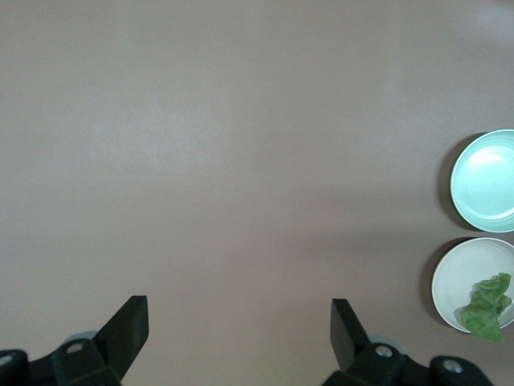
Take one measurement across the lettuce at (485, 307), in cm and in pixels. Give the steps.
Physical size ≈ 11.8 cm
Endpoints: (479, 336), (492, 278)
Size in the image = √((492 - 479)² + (336 - 278)²) = 59 px
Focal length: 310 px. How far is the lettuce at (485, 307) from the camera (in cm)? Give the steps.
Depth = focal length · physical size / size in the image = 310 · 11.8 / 59 = 62.0 cm
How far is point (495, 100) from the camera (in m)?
0.60
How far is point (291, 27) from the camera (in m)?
0.59
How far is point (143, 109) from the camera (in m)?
0.60
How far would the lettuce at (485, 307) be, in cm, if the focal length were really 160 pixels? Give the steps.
Depth = focal length · physical size / size in the image = 160 · 11.8 / 59 = 32.0 cm
